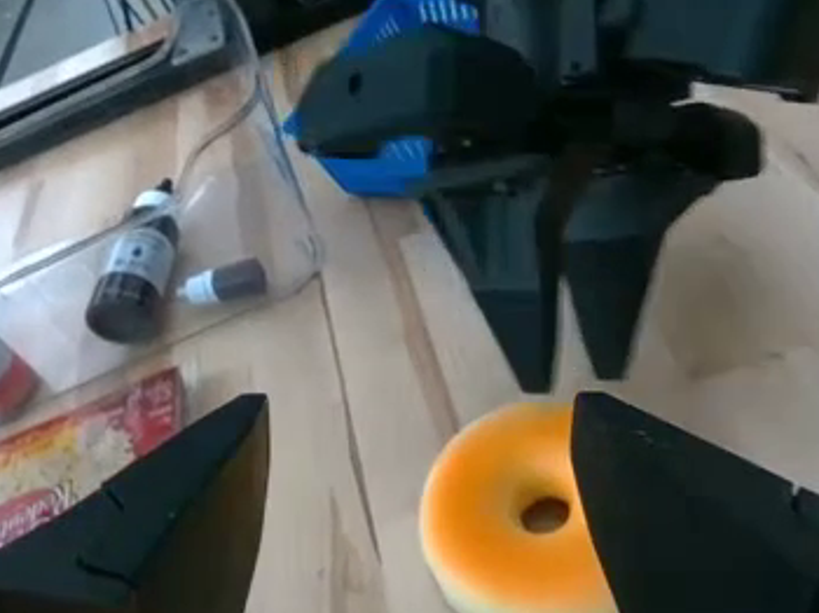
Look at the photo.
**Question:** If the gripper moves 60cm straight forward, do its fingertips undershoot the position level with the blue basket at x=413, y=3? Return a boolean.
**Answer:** False

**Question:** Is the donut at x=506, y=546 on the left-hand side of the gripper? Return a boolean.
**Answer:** False

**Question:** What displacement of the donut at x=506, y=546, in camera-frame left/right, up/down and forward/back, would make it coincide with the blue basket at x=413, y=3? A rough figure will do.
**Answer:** Left: 1cm, then up: 26cm, then forward: 24cm.

